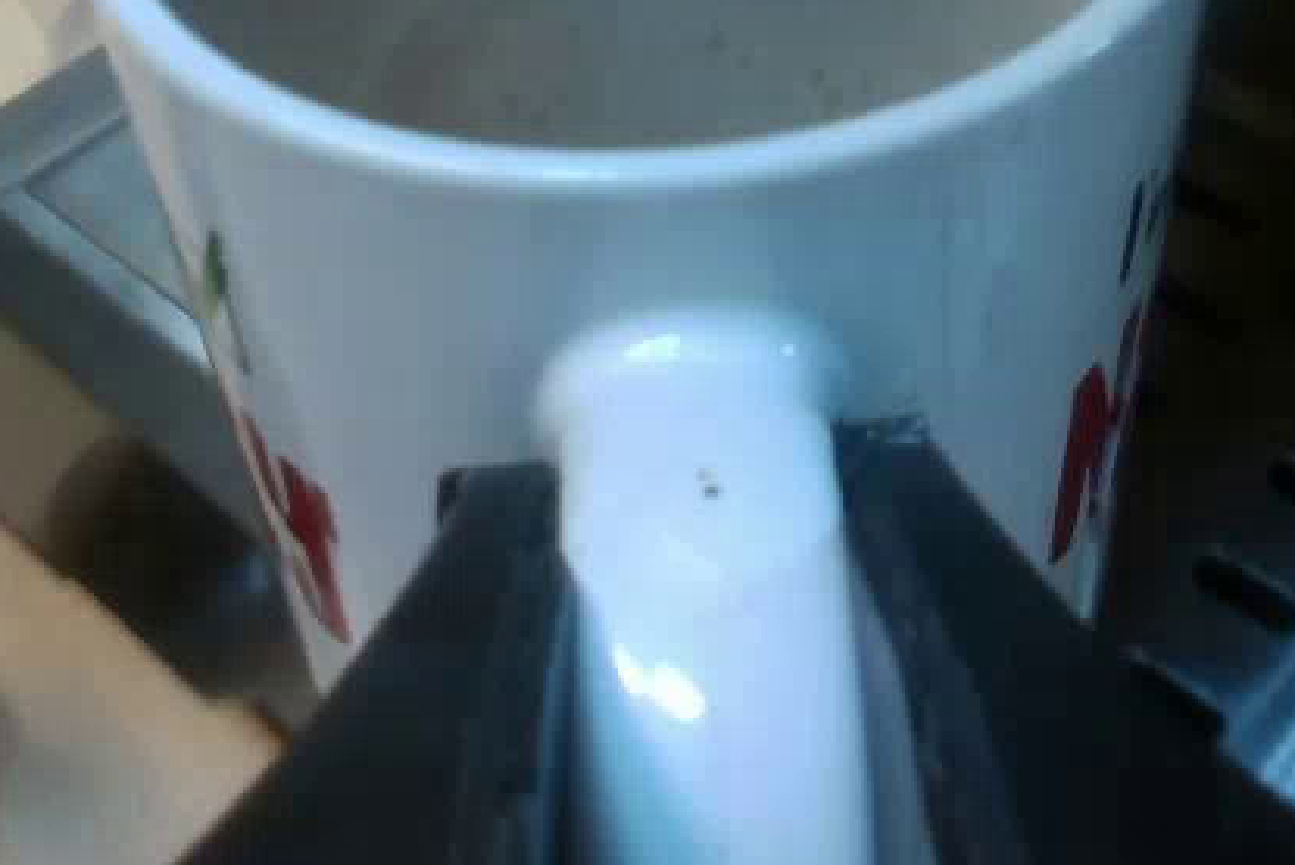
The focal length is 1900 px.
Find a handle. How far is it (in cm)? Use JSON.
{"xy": [719, 744], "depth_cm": 9.4}
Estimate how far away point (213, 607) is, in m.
0.233
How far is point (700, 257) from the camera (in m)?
0.117
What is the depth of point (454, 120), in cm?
18.3
